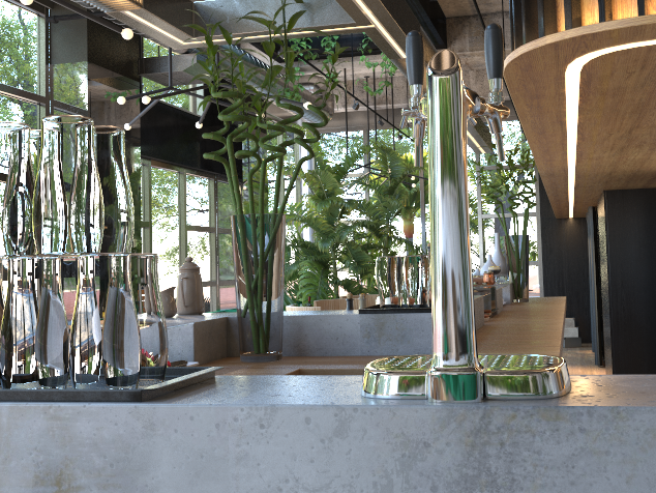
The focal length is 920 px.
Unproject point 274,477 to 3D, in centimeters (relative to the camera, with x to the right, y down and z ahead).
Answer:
(-7, 30, 123)

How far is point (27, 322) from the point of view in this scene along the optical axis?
54.1 inches

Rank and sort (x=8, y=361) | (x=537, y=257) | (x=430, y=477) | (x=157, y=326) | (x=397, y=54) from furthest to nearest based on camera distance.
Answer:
1. (x=537, y=257)
2. (x=397, y=54)
3. (x=157, y=326)
4. (x=8, y=361)
5. (x=430, y=477)

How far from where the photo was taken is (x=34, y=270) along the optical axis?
139cm

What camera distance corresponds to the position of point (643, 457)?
3.64 ft

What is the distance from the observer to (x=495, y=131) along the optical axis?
52.2 inches

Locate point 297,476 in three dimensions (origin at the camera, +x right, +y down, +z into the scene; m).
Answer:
(-0.04, 0.30, 1.22)

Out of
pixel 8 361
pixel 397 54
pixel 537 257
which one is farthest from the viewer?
pixel 537 257

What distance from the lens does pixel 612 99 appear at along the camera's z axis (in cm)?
375

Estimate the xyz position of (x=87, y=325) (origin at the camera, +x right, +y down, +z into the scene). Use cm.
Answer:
(-35, 11, 134)

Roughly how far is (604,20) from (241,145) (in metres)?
9.68

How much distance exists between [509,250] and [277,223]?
4137mm

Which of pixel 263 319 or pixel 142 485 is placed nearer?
pixel 142 485

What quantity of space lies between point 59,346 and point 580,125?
357 cm

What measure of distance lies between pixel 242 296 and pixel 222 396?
192 cm

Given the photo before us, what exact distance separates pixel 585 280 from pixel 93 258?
559 inches

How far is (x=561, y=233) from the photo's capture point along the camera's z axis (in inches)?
587

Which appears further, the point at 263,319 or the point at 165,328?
the point at 263,319

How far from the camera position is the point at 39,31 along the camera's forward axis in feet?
27.1

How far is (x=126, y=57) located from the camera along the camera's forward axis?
895 centimetres

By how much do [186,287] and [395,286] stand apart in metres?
0.88

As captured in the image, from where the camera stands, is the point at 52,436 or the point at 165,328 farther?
the point at 165,328

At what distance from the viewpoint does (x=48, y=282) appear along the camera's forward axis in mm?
1398
